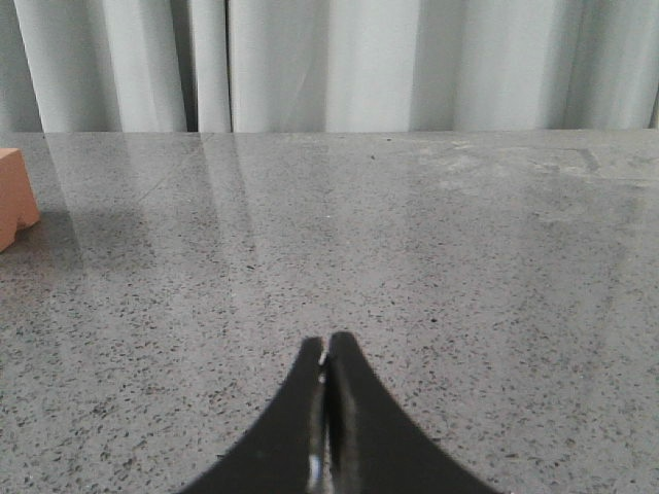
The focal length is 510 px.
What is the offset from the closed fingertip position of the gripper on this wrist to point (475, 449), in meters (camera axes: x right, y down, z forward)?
(0.055, 0.051, 0.082)

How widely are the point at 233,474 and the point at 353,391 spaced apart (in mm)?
28

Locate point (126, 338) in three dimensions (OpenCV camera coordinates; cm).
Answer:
(-10.5, 5.4, 26.7)

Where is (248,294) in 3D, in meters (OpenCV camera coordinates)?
(-0.046, 0.036, 0.304)

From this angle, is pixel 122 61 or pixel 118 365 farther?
pixel 122 61

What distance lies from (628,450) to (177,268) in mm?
263

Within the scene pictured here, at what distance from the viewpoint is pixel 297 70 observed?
63.6 centimetres

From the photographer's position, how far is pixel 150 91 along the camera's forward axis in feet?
2.110

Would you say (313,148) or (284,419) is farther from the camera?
(313,148)

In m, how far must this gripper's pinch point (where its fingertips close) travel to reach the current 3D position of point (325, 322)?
0.160

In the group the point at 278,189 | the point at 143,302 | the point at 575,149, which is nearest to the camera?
the point at 143,302

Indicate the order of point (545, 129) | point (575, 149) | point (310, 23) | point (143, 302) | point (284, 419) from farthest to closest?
1. point (545, 129)
2. point (310, 23)
3. point (575, 149)
4. point (143, 302)
5. point (284, 419)

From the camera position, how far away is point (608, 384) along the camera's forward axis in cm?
22.9

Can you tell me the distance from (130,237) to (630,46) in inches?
23.28

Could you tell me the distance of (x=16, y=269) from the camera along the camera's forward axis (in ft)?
1.116

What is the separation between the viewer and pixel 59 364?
25.0 centimetres

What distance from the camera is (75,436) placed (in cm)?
20.8

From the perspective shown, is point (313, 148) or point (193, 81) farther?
point (193, 81)

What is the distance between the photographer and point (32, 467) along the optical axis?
0.195m

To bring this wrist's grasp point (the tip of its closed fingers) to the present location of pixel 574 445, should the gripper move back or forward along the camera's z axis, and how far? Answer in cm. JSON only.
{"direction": "forward", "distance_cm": 8.2}

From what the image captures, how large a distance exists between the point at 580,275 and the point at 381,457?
0.290m

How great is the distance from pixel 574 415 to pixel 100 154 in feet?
1.767

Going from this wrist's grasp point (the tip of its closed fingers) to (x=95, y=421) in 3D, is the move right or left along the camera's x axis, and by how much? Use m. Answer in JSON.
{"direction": "left", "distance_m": 0.100}

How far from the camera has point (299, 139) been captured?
62.8 cm

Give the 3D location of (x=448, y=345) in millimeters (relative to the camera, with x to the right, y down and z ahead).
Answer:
(62, 56, 256)

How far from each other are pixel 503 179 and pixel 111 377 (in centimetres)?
37.6

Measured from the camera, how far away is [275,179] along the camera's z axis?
496 mm
